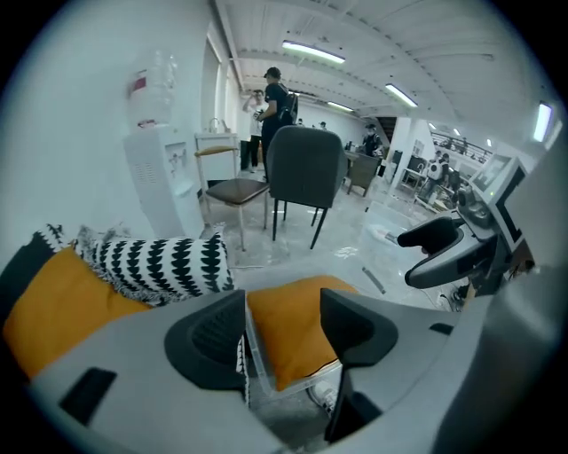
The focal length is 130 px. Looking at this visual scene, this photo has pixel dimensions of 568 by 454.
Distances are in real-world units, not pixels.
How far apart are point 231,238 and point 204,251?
0.906 meters

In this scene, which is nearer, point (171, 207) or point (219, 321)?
point (219, 321)

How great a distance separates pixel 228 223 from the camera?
127.5 cm

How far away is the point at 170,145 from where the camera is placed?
22.51 inches

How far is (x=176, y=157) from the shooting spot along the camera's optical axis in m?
0.645

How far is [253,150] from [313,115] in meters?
3.891

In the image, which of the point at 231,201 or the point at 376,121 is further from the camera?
the point at 376,121

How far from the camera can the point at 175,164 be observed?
0.653m

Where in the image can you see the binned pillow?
(293, 306)

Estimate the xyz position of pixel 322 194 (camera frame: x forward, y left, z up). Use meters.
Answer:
(0.732, -0.222, 0.163)

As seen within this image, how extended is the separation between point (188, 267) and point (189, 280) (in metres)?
0.036

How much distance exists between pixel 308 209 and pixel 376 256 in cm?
94.6

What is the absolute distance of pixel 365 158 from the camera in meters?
2.120

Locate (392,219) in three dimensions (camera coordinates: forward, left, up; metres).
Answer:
(1.233, -1.194, 0.044)

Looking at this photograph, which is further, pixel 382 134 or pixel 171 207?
pixel 382 134

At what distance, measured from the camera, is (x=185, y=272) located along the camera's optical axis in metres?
0.235

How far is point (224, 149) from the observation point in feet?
3.012

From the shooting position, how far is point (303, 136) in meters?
0.538
